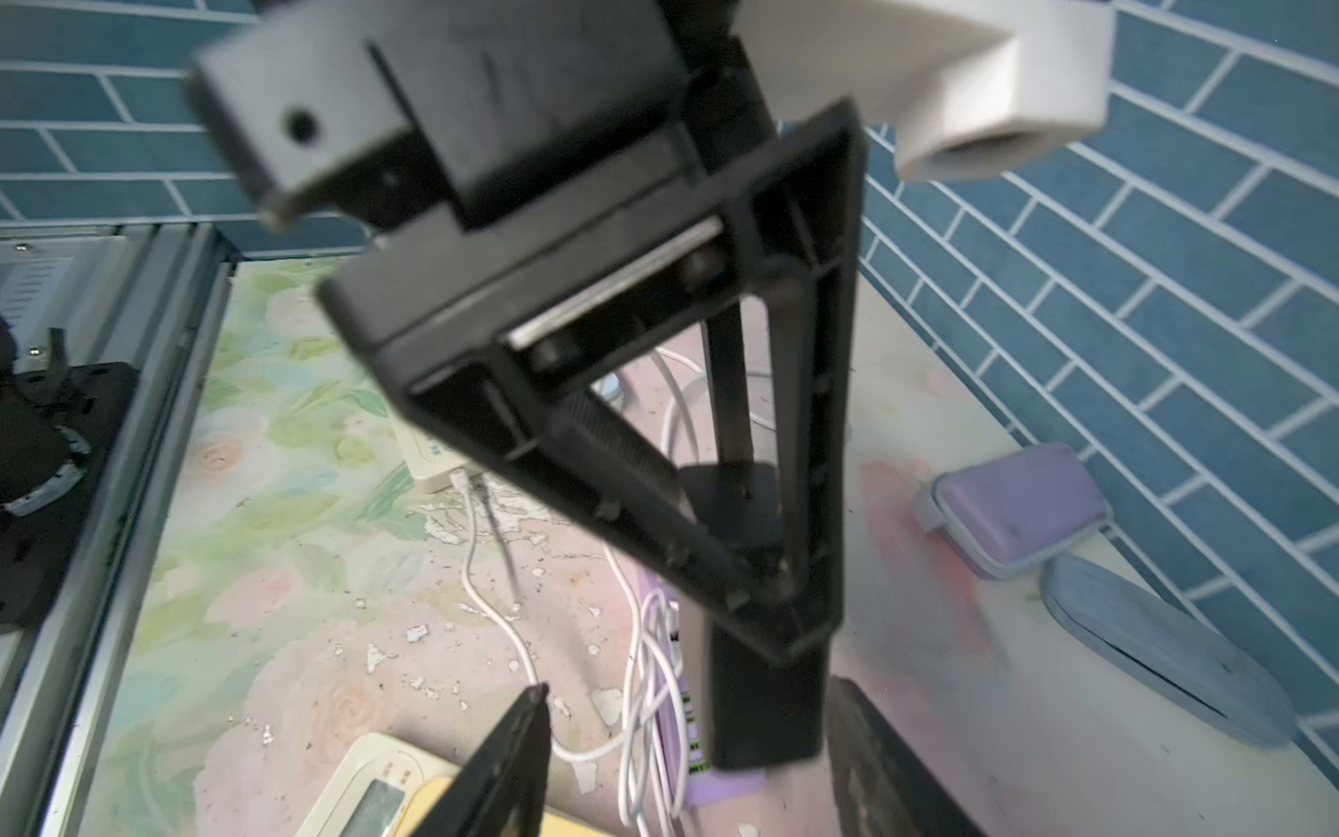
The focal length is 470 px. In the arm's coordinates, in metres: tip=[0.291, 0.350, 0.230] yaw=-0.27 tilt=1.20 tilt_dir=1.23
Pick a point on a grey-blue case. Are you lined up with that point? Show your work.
Grey-blue case: pixel (1160, 653)
Going straight down, the gripper lands at: (609, 818)
Gap right in the picture ≈ 0.385 m
Gap up in the picture ≈ 0.094 m
Picture right, in the arm's axes = (cos(yaw), sin(yaw)) = (cos(-0.27), sin(-0.27)) = (0.964, -0.267)
Picture up, in the arm's axes = (-sin(yaw), cos(yaw)) = (0.267, 0.964)
Move = gap right × picture right + gap up × picture up = 0.385 × (0.964, -0.267) + 0.094 × (0.267, 0.964) = (0.396, -0.012) m
Goal = tip + move = (0.291, 0.350) + (0.396, -0.012) = (0.687, 0.338) m
Distance to move = √(0.396² + (-0.012)²) = 0.396 m
Lined up (within 0.02 m)? 0.396 ≥ 0.02, so no
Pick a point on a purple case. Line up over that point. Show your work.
Purple case: pixel (1015, 499)
Going straight down, the gripper lands at: (609, 818)
Gap right in the picture ≈ 0.302 m
Gap up in the picture ≈ 0.194 m
Picture right, in the arm's axes = (cos(yaw), sin(yaw)) = (cos(-0.27), sin(-0.27)) = (0.964, -0.267)
Picture up, in the arm's axes = (-sin(yaw), cos(yaw)) = (0.267, 0.964)
Move = gap right × picture right + gap up × picture up = 0.302 × (0.964, -0.267) + 0.194 × (0.267, 0.964) = (0.343, 0.106) m
Goal = tip + move = (0.291, 0.350) + (0.343, 0.106) = (0.634, 0.456) m
Distance to move = √(0.343² + 0.106²) = 0.359 m
Lined up already (within 0.02 m)? 0.359 ≥ 0.02, so no
